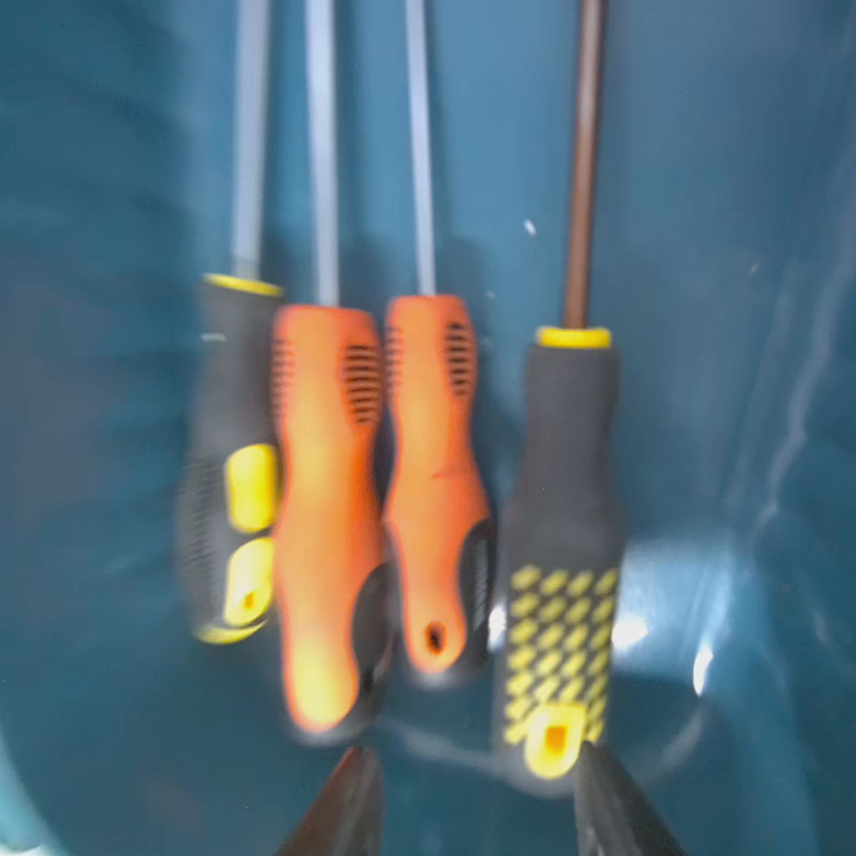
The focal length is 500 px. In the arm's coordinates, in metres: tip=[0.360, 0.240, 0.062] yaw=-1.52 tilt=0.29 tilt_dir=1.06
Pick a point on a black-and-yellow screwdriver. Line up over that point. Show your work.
Black-and-yellow screwdriver: pixel (561, 539)
Spot straight below the gripper: (504, 685)
Offset right in the image ≈ 0.011 m
Offset up in the image ≈ 0.033 m
Image right, in the arm's axes = (cos(yaw), sin(yaw)) = (cos(-1.52), sin(-1.52)) = (0.051, -0.999)
Image up, in the arm's axes = (-sin(yaw), cos(yaw)) = (0.999, 0.051)
Move = offset right · image right + offset up · image up = 0.011 · (0.051, -0.999) + 0.033 · (0.999, 0.051) = (0.034, -0.009) m
Goal = tip + move = (0.360, 0.240) + (0.034, -0.009) = (0.394, 0.231) m
Length of the move = √(0.034² + (-0.009)²) = 0.035 m
Lined up to begin with (within 0.02 m)? 0.035 ≥ 0.02, so no
